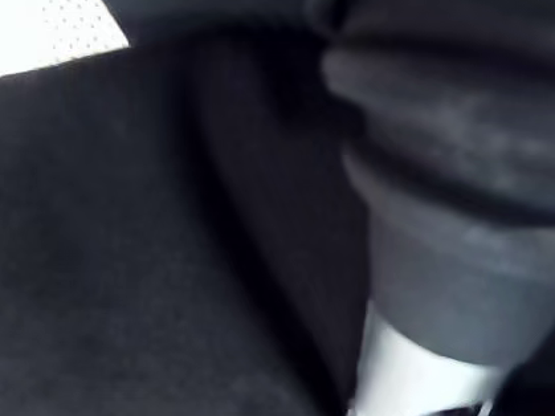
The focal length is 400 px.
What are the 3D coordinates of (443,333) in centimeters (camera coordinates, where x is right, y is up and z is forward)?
(2.7, -2.1, 6.3)

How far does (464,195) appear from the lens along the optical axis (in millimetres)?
51

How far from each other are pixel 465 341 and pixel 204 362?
54 millimetres

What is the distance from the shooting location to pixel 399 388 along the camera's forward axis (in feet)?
0.224

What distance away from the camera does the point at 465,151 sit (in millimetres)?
49

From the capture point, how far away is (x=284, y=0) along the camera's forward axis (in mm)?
86

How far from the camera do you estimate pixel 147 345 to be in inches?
3.48

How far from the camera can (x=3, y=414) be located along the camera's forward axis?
4.36 inches

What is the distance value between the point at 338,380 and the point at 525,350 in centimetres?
3.8

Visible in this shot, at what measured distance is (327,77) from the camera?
0.062 m

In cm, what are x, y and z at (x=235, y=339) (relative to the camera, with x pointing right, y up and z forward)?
(-0.9, -2.8, 8.4)

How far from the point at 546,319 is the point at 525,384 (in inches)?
0.89

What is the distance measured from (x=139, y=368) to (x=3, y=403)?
1.86 inches

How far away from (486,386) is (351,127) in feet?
0.175

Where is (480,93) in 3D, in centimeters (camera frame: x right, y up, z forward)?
(2.4, 1.4, 4.6)

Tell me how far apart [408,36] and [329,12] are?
1.5 centimetres

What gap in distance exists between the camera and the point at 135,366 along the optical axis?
0.296ft

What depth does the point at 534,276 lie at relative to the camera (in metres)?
0.052
